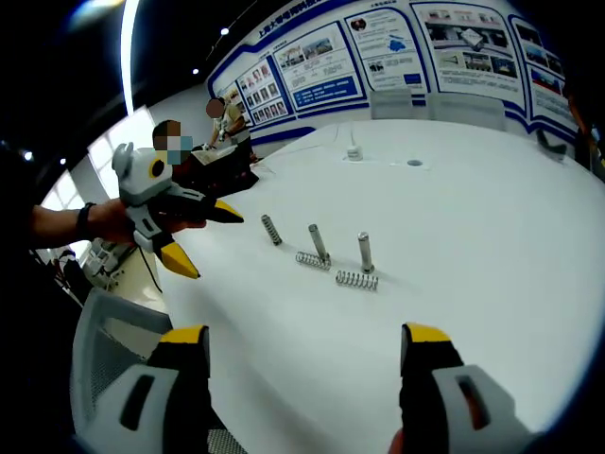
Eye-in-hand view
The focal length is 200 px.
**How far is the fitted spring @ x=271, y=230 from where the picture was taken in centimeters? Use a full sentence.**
From the lens, the fitted spring @ x=271, y=230 is about 32.1 cm away.

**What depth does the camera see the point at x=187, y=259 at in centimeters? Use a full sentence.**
The range from the camera to the point at x=187, y=259 is 17.5 cm.

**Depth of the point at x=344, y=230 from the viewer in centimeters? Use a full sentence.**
In camera coordinates, the point at x=344, y=230 has a depth of 31.2 cm.

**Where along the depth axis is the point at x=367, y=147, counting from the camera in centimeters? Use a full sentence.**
In this image, the depth of the point at x=367, y=147 is roughly 58.8 cm.

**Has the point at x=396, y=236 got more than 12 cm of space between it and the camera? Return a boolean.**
true

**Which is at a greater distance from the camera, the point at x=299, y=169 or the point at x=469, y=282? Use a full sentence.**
Of the point at x=299, y=169 and the point at x=469, y=282, the one with the larger depth is the point at x=299, y=169.

